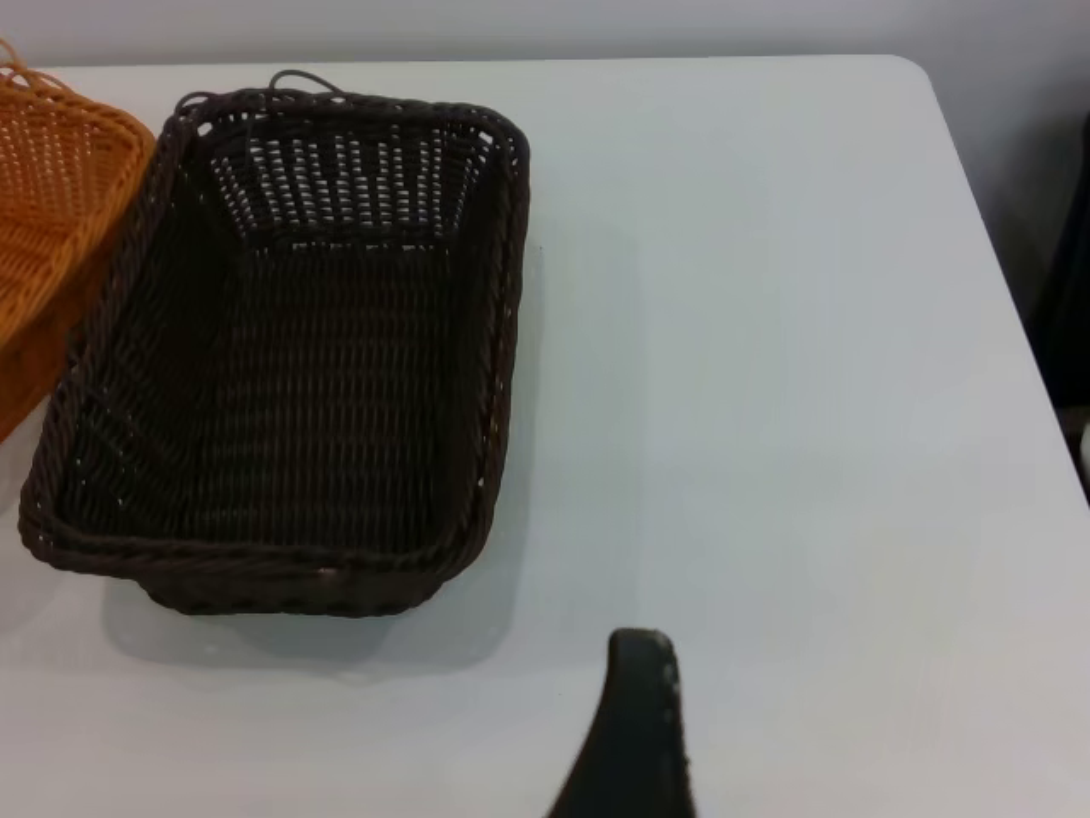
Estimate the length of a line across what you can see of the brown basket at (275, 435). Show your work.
Actual size: about 20.7 cm
Edge pixels: (90, 326), (510, 383)
Size in pixels = sqrt((510 - 90)^2 + (383 - 326)^2) = 424 px
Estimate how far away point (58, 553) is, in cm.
43.1
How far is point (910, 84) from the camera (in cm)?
73.2
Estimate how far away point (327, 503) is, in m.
0.544
